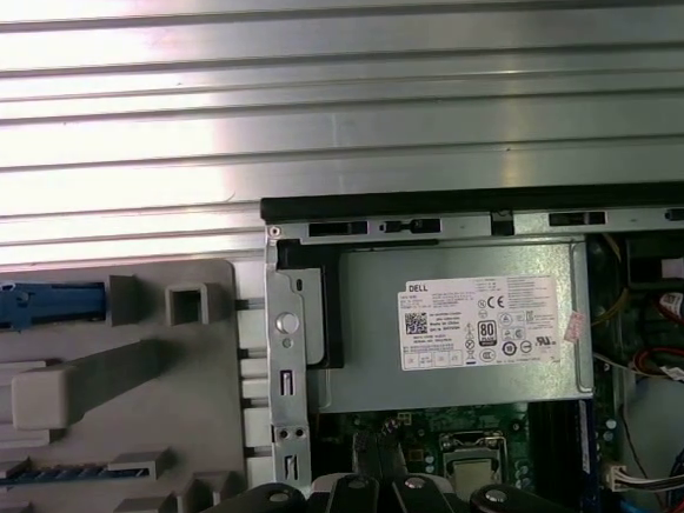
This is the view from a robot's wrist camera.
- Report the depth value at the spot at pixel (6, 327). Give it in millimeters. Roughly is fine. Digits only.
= 238
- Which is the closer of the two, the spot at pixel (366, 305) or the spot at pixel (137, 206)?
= spot at pixel (366, 305)
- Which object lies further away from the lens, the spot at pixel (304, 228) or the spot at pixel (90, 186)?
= spot at pixel (90, 186)
